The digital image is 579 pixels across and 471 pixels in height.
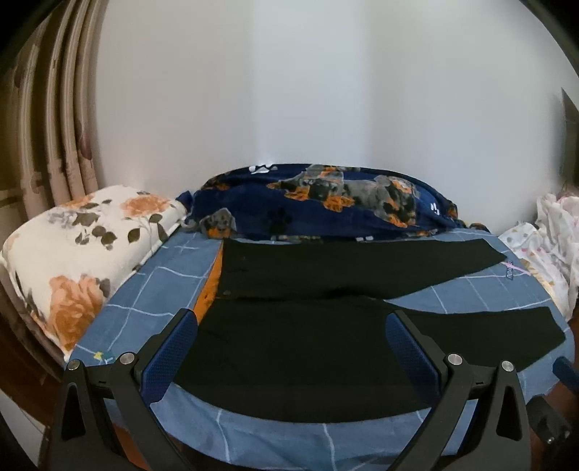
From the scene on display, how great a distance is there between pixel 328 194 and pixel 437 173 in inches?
18.27

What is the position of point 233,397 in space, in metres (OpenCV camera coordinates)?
(-0.069, 0.188, 0.223)

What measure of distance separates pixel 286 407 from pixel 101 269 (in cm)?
49.4

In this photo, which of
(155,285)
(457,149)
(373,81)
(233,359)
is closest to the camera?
(233,359)

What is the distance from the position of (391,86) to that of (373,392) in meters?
0.797

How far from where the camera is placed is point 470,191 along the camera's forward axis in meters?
0.666

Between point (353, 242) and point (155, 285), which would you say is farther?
point (353, 242)

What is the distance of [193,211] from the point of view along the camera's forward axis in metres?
0.687

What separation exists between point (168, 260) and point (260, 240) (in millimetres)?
252

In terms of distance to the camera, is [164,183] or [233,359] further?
[164,183]

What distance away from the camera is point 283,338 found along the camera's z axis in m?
0.301

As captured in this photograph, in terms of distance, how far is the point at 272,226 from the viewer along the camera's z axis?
1.881 ft

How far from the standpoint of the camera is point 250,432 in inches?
7.28

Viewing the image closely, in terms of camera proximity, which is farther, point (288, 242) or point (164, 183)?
point (164, 183)

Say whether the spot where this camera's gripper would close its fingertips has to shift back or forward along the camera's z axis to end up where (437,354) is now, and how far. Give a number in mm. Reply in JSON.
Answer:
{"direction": "back", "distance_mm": 63}

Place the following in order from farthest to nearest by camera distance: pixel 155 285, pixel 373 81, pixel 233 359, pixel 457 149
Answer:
1. pixel 457 149
2. pixel 373 81
3. pixel 155 285
4. pixel 233 359

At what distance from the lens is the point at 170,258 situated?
0.522 meters

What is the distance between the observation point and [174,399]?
21.1 centimetres

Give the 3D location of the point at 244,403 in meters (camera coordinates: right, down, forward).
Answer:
(-0.055, 0.191, 0.218)

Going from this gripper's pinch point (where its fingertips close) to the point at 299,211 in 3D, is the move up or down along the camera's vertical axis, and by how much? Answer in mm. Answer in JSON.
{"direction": "up", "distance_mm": 122}

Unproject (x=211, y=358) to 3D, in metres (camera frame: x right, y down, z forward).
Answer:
(-0.108, 0.154, 0.263)

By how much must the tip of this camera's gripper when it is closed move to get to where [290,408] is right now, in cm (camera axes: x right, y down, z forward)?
(0.0, 16.1, 8.6)

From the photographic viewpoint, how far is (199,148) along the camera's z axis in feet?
2.176

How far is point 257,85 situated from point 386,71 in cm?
42.0

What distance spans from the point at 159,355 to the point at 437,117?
35.14 inches

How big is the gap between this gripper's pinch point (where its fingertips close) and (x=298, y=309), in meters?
0.235

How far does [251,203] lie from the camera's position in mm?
583
